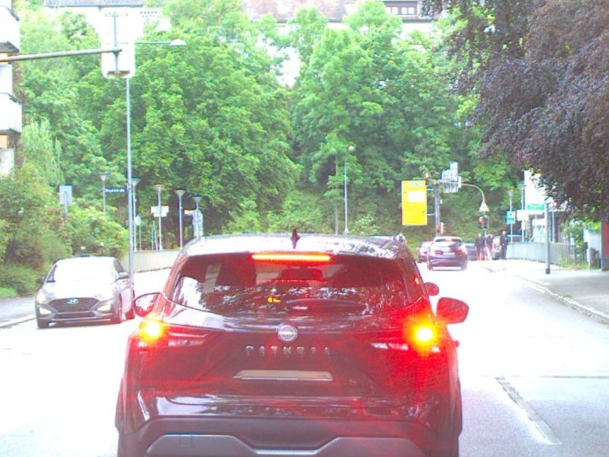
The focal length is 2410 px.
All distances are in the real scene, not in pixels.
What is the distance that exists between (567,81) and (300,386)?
5803cm

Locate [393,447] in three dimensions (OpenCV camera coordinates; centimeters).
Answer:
(44, 109, 1201)

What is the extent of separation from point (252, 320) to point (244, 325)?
46mm

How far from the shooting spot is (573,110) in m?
67.6

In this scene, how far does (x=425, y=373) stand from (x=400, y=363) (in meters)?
0.14

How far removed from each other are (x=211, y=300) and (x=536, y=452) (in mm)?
6733

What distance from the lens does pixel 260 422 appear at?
39.4 ft

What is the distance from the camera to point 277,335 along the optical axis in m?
12.1

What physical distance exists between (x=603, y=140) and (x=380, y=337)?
54087mm

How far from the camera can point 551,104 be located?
75188mm

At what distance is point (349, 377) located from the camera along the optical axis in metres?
12.1

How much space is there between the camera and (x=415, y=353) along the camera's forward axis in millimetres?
12044

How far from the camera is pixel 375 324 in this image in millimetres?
12078

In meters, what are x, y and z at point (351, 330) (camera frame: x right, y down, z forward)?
(0.24, 0.51, 12.13)

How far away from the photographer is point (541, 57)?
70.4 metres

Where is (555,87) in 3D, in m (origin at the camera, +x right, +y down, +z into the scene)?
(7.24, -4.04, 69.15)

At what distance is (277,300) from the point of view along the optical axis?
12.1 meters
